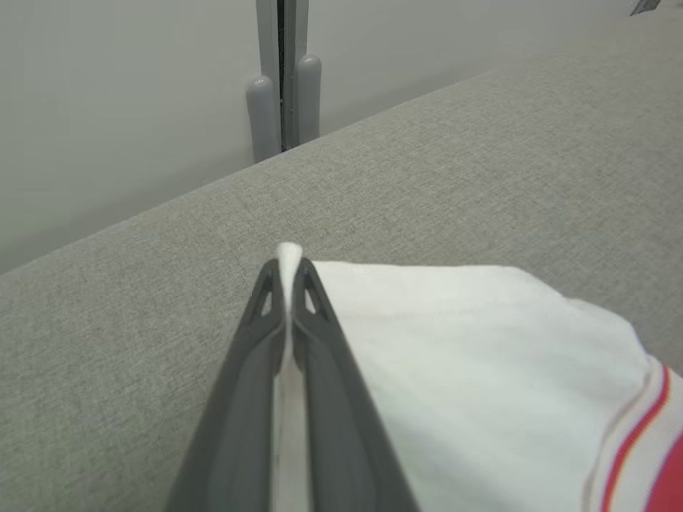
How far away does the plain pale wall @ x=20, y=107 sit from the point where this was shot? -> 29.6 cm
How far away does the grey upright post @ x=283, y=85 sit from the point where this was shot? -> 49.2 cm
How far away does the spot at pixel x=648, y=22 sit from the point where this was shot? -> 35.1 cm
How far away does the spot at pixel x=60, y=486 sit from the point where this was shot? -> 10.1 cm
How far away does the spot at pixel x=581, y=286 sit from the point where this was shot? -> 16.1 cm
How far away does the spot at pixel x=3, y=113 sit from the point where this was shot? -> 29.0 cm
